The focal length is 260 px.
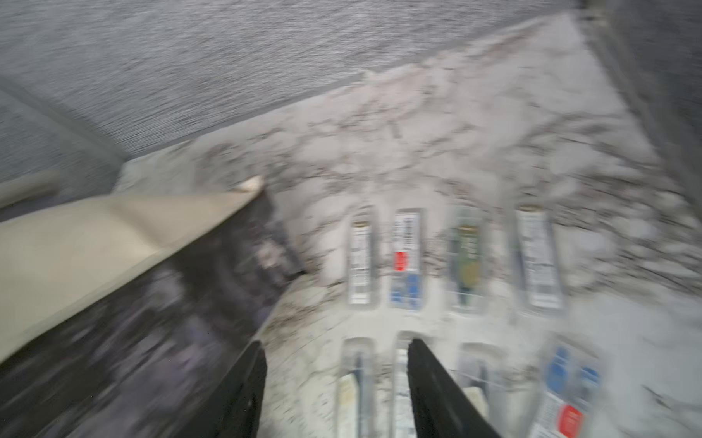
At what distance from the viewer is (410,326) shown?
0.331m

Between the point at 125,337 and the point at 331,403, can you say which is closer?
the point at 125,337

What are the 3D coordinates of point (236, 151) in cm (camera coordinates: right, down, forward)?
(-26.4, -14.6, 58.3)

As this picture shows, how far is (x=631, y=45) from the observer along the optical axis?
35.6 centimetres

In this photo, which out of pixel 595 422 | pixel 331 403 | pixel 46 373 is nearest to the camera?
pixel 46 373

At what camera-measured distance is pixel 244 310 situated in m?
0.270

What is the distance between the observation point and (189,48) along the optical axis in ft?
1.505

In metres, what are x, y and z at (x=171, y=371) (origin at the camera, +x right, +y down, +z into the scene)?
(-0.144, 0.113, 0.203)

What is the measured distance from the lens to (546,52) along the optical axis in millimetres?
417

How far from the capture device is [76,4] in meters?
0.407

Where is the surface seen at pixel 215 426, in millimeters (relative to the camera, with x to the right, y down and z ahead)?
(-32, 45, 60)

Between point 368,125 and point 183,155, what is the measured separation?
501mm

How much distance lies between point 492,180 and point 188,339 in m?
0.394

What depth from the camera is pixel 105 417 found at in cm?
17.0

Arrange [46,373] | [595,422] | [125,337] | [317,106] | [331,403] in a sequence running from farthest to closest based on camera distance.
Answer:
[317,106] → [331,403] → [595,422] → [125,337] → [46,373]

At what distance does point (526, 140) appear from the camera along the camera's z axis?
375 mm

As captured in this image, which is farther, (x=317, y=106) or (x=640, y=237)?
(x=317, y=106)

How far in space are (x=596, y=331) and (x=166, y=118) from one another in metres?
0.838

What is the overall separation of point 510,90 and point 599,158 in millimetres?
150

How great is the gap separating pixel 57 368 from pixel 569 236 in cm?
46.9

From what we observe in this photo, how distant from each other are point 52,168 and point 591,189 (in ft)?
3.523

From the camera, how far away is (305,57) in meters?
0.464

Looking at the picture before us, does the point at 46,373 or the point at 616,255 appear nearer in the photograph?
the point at 46,373
